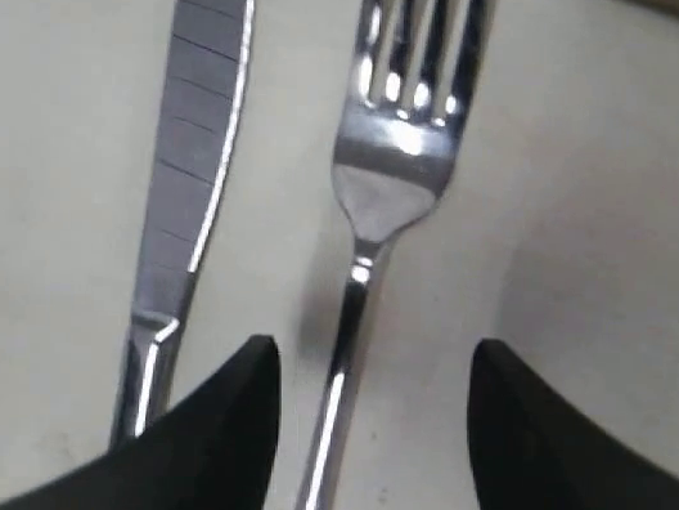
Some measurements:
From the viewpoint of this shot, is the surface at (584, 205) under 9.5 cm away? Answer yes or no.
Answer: no
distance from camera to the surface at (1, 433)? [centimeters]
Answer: 16.5 cm
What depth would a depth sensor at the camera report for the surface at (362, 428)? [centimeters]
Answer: 14.5 cm
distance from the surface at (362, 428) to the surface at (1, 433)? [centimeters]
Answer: 9.2 cm
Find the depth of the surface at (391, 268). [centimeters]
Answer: 13.8 cm
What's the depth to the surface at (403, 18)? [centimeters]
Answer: 12.6 cm
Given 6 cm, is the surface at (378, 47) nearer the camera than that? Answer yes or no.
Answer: no
